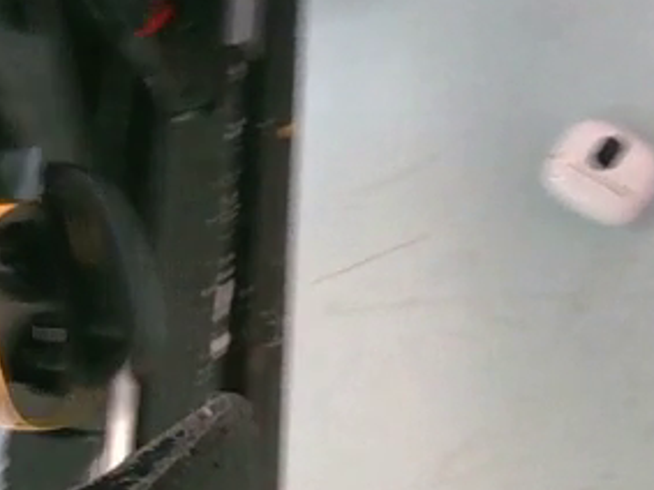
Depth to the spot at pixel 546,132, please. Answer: 51 cm
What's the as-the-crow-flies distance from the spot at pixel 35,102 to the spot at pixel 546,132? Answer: 33 cm
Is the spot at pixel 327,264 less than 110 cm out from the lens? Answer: yes
